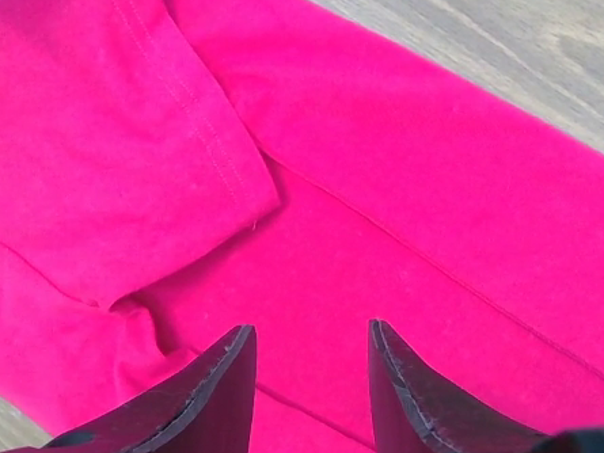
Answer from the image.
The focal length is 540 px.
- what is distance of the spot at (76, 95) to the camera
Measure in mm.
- The camera is 297 mm from the spot at (76, 95).
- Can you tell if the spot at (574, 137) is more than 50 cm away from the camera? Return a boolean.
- false
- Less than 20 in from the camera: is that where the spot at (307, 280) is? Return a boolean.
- true
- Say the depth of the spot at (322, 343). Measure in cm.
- 26.4 cm from the camera.
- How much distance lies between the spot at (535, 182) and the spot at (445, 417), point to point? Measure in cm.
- Looks like 19.6 cm.
